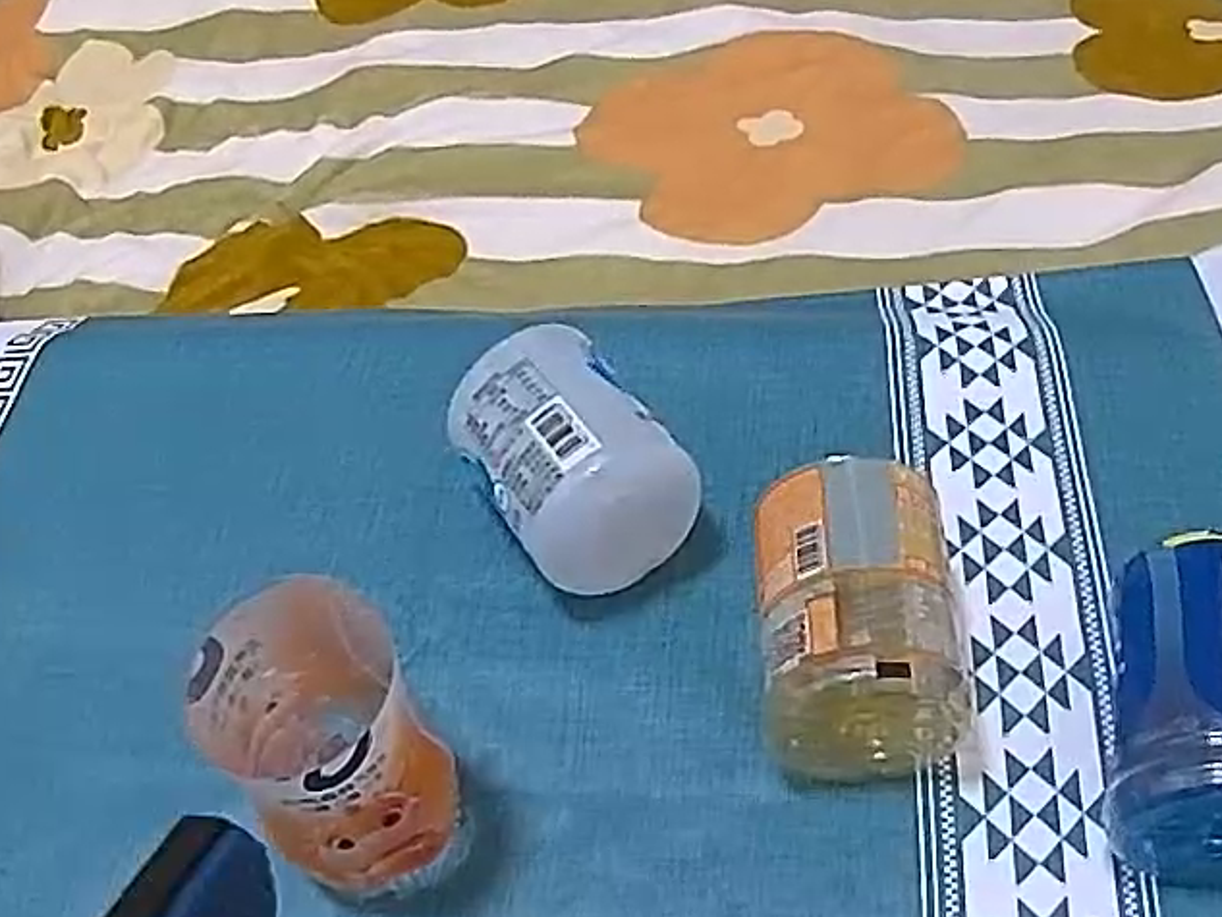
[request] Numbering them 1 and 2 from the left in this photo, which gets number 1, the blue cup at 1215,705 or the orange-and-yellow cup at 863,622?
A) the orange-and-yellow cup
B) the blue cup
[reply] A) the orange-and-yellow cup
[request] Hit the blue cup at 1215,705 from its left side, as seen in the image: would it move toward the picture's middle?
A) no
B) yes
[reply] A) no
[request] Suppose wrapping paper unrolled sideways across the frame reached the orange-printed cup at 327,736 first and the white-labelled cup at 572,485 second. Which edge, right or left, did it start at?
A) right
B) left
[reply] B) left
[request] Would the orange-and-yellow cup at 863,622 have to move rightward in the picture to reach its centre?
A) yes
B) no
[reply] B) no
